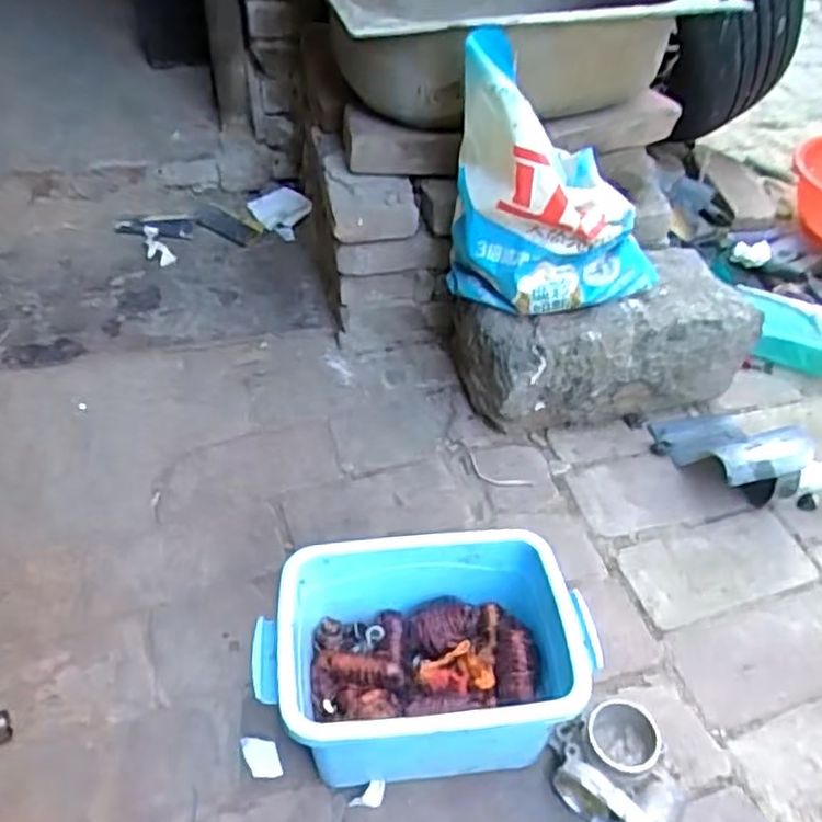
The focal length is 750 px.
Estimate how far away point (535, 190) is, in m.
0.811
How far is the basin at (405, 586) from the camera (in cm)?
71.2
